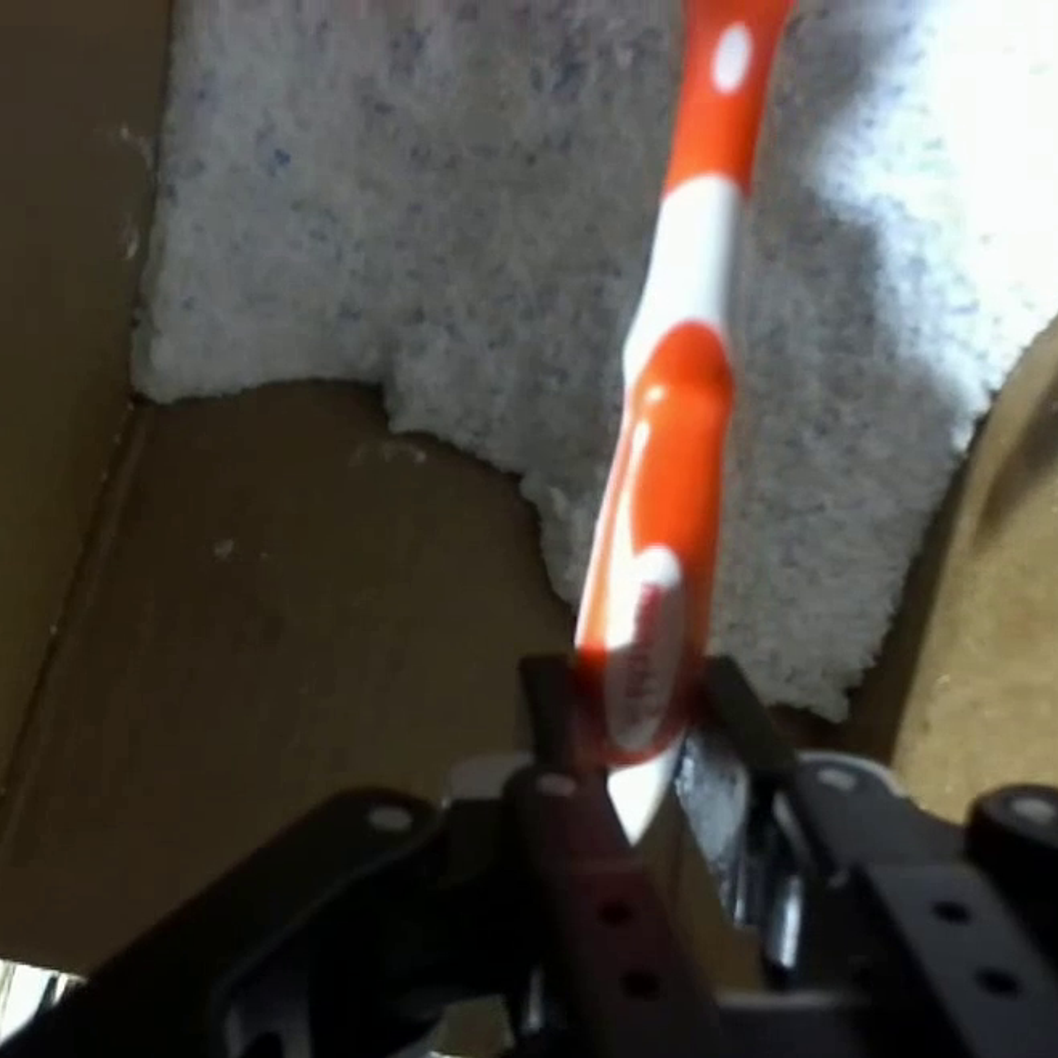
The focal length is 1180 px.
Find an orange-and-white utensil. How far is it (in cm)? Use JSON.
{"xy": [642, 628], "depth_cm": 15.0}
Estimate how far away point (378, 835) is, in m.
0.115
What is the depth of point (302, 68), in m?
0.205
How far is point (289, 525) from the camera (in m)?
0.233
